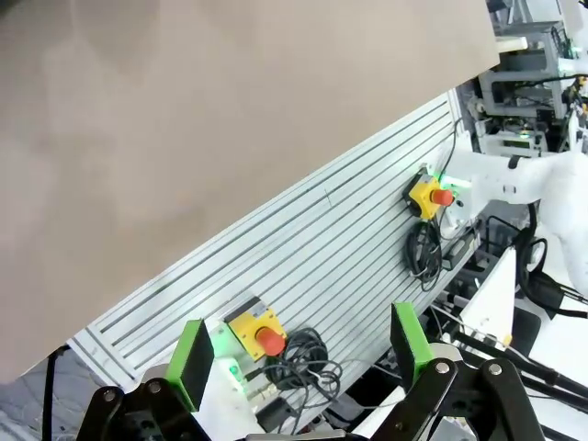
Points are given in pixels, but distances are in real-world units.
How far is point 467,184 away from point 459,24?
38.9cm

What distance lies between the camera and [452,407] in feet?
0.281

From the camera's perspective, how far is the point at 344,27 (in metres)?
0.413

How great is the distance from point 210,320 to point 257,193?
0.273 meters

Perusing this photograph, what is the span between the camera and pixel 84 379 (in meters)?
1.088

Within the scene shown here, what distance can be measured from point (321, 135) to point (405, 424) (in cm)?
39.8

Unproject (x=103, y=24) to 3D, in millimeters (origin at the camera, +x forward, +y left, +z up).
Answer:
(254, 195, 204)

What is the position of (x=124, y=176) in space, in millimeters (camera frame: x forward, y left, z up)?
(307, 174, 50)

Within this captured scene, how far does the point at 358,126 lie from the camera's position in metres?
0.466

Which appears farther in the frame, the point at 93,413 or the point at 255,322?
the point at 255,322

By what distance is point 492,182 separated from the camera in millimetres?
703

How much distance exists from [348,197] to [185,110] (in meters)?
0.411

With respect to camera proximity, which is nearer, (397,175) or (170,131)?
(170,131)

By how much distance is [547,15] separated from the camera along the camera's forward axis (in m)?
2.325

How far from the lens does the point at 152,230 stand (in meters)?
0.337

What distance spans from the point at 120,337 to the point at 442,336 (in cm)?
81.5

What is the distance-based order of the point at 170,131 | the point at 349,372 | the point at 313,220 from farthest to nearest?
the point at 349,372, the point at 313,220, the point at 170,131

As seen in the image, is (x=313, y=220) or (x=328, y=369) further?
(x=328, y=369)

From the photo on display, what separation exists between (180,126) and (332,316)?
0.531m

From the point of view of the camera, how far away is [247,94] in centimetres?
36.3

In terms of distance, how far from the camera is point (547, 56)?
4.915 ft

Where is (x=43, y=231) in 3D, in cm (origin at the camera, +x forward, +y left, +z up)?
(26.8, 25.3, -0.5)

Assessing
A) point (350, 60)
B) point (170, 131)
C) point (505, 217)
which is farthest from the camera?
point (505, 217)
